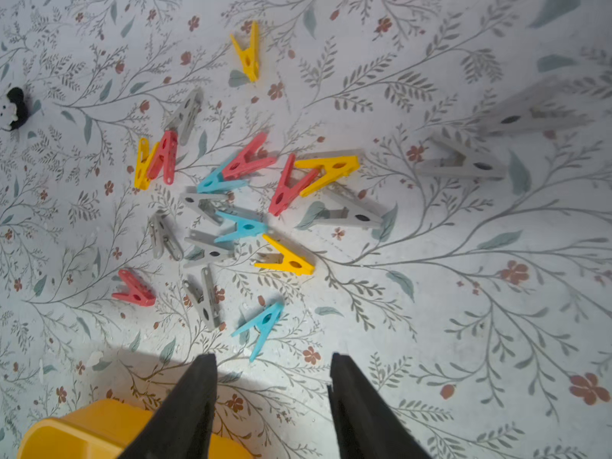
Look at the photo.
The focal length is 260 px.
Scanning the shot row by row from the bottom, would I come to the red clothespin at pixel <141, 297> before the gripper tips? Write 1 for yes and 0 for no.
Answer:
0.
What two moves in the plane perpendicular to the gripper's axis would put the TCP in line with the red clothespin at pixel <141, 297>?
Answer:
14.4 centimetres left, 10.3 centimetres down.
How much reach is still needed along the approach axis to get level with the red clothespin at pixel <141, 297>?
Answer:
15.5 centimetres.
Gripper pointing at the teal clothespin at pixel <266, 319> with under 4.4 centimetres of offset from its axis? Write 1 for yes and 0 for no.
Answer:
0
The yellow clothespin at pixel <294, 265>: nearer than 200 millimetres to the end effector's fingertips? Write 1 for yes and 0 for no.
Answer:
1
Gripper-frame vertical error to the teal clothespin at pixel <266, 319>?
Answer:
9.1 centimetres down.
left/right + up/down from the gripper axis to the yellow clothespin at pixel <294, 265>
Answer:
1.8 centimetres right, 4.4 centimetres down.
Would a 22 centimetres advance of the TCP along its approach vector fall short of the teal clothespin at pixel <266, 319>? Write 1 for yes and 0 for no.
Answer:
0
